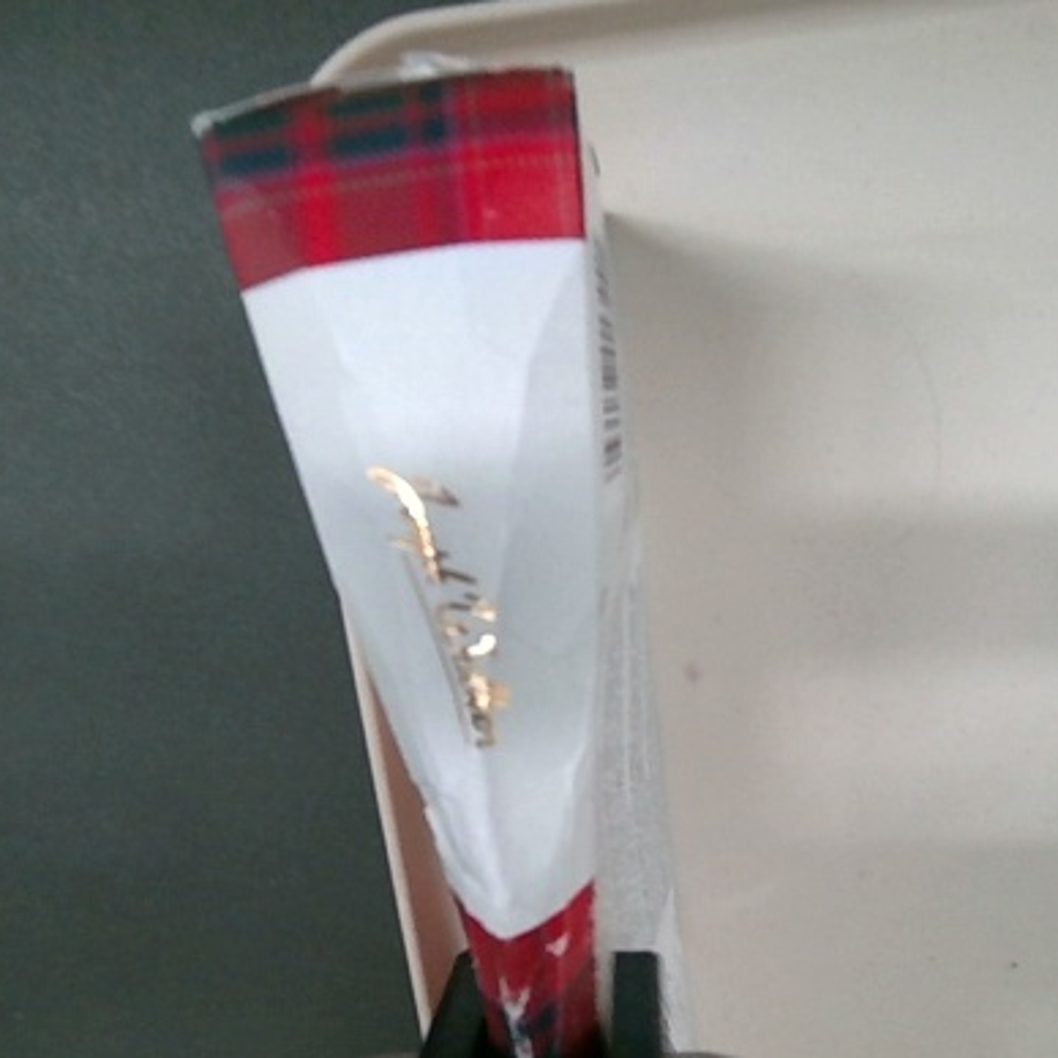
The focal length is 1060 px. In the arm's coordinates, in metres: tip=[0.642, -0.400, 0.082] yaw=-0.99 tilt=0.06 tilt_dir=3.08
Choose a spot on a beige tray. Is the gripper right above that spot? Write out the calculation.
Beige tray: pixel (1053, 543)
Going straight down, the gripper lands at: (545, 1001)
Gap right in the picture ~ 0.099 m
Gap up in the picture ~ 0.063 m
Picture right, in the arm's axes = (cos(yaw), sin(yaw)) = (cos(-0.99), sin(-0.99)) = (0.549, -0.836)
Picture up, in the arm's axes = (-sin(yaw), cos(yaw)) = (0.836, 0.549)
Move = gap right * picture right + gap up * picture up = 0.099 * (0.549, -0.836) + 0.063 * (0.836, 0.549) = (0.107, -0.048) m
New position = tip + move = (0.642, -0.400) + (0.107, -0.048) = (0.749, -0.448) m
Length of the move = sqrt(0.107**2 + (-0.048)**2) = 0.117 m
Lined up (within 0.02 m)? 0.117 >= 0.02, so no
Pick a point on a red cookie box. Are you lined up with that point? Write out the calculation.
Red cookie box: pixel (462, 565)
Going straight down, the gripper lands at: (545, 1001)
Gap right in the picture ~ -0.003 m
Gap up in the picture ~ 0.072 m
Picture right, in the arm's axes = (cos(yaw), sin(yaw)) = (cos(-0.99), sin(-0.99)) = (0.549, -0.836)
Picture up, in the arm's axes = (-sin(yaw), cos(yaw)) = (0.836, 0.549)
Move = gap right * picture right + gap up * picture up = -0.003 * (0.549, -0.836) + 0.072 * (0.836, 0.549) = (0.059, 0.042) m
New position = tip + move = (0.642, -0.400) + (0.059, 0.042) = (0.701, -0.358) m
Length of the move = sqrt(0.059**2 + 0.042**2) = 0.072 m
Lined up (within 0.02 m)? 0.072 >= 0.02, so no
